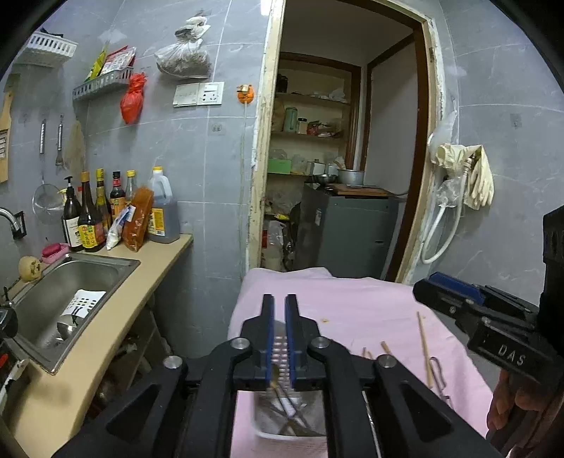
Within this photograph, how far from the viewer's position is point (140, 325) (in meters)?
0.71

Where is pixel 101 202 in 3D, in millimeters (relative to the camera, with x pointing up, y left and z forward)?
(153, 626, 567)

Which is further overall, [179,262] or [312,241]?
[312,241]

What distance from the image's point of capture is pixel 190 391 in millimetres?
60

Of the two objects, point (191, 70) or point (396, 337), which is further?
point (191, 70)

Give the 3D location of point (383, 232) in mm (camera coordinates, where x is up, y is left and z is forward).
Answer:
(83, -636, 1212)

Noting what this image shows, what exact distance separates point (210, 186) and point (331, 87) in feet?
5.88

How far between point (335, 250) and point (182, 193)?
34.11 inches

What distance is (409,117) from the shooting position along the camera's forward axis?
38.74 inches

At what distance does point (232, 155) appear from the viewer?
0.66 m

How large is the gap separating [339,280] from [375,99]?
5.528 feet

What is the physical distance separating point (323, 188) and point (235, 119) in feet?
2.58

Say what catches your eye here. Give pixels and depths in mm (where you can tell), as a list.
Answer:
- white slotted basket (262,428): 203 mm
- beige counter (115,299): 372 mm
- steel sink (70,282)
- doorway (338,176): 1407 mm

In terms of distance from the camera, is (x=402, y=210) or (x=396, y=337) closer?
(x=396, y=337)

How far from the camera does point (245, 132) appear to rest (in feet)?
2.08

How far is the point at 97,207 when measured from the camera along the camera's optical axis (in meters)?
0.56

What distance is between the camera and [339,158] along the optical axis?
5.989 ft

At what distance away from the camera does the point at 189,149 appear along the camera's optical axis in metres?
0.63
